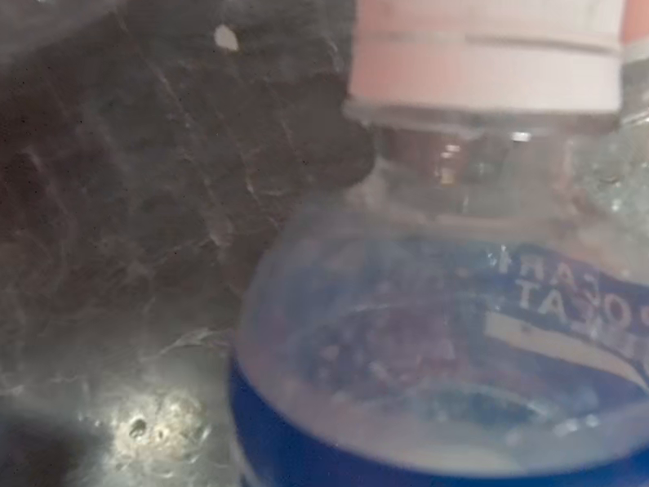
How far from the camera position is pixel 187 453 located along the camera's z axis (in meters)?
0.137

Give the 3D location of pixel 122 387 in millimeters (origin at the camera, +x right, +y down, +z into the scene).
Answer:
(-41, 30, 134)

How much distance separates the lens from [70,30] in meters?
0.123

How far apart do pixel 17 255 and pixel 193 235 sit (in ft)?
0.107

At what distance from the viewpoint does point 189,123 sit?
12.6 centimetres

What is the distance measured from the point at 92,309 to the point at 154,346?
0.014 m

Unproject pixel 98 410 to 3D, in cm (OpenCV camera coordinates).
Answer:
(-4.6, 3.4, 13.5)

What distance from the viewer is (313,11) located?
123 mm

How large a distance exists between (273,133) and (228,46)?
1.8 cm

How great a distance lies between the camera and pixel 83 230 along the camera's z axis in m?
0.129

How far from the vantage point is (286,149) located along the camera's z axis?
12.7 centimetres

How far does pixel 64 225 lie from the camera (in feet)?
0.422

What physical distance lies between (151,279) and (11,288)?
0.083ft

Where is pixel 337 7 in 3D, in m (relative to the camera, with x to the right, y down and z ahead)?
(0.004, -0.047, 0.123)

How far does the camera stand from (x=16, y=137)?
126mm

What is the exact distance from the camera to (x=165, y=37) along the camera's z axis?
4.86 inches
